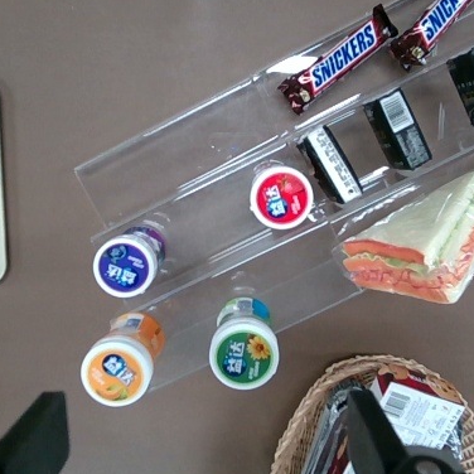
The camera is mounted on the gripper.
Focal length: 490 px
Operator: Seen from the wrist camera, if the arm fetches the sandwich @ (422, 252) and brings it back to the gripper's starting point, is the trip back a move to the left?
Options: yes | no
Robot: yes
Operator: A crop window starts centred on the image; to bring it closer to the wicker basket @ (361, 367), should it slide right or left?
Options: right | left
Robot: right
